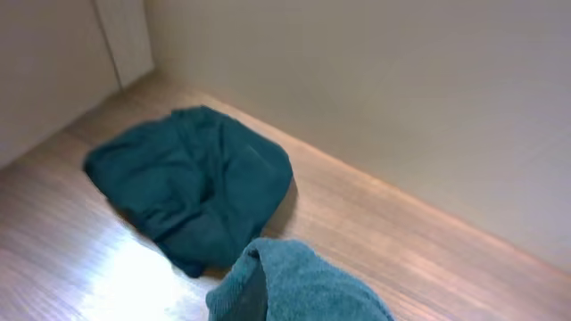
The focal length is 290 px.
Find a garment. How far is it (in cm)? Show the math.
Location: (189, 172)
Edges: (142, 124), (257, 234)
Size in the image = √((257 - 142)² + (234 - 124)²) = 159 px
True size ≈ 28.5 cm
Depth = focal length × true size / size in the image = 290 × 28.5 / 159 = 52.0 cm
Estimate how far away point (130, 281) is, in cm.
46.5
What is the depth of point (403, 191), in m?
0.69
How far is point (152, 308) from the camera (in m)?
0.45
